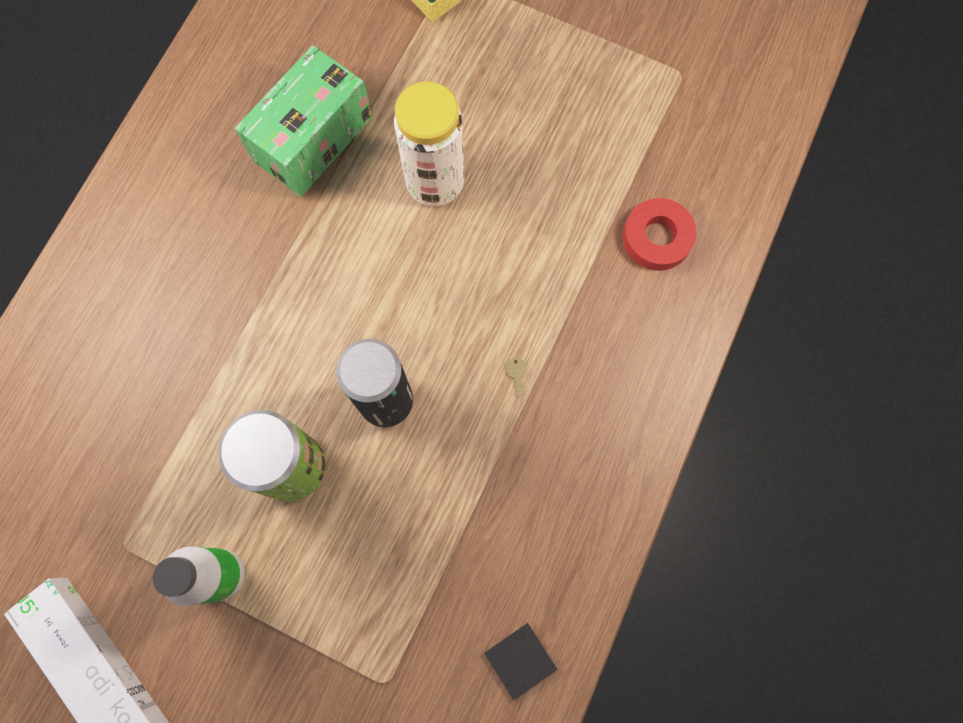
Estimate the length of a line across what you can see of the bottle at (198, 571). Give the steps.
Actual size ≈ 4.4 cm
Edge pixels: (198, 547), (198, 603)
Apparent size = 603 - 547 = 56 px
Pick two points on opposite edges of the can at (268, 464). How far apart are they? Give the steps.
Actual size ≈ 6.3 cm
Edge pixels: (259, 493), (285, 418)
Apparent size = sqrt((285 - 259)^2 + (493 - 418)^2) = 79 px
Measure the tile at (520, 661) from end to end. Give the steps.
Actual size ≈ 4.7 cm
Edge pixels: (505, 638), (535, 684)
Apparent size = sqrt((535 - 505)^2 + (684 - 638)^2) = 55 px
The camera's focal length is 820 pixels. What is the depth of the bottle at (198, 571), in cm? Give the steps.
Distance from the camera = focal length * actual size / apparent size = 820 * 4.4 / 56 = 64.4 cm
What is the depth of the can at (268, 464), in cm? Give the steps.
Distance from the camera = focal length * actual size / apparent size = 820 * 6.3 / 79 = 65.4 cm
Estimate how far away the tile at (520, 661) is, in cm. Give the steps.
Distance from the camera = focal length * actual size / apparent size = 820 * 4.7 / 55 = 70.1 cm
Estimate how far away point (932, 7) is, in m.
1.72
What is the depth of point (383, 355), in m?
0.67
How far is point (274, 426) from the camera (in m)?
0.67
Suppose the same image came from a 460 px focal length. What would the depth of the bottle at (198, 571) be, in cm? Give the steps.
Distance from the camera = focal length * actual size / apparent size = 460 * 4.4 / 56 = 36.1 cm
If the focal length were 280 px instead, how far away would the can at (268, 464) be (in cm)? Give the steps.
Distance from the camera = focal length * actual size / apparent size = 280 * 6.3 / 79 = 22.3 cm
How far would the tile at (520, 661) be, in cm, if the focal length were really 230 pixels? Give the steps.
Distance from the camera = focal length * actual size / apparent size = 230 * 4.7 / 55 = 19.7 cm
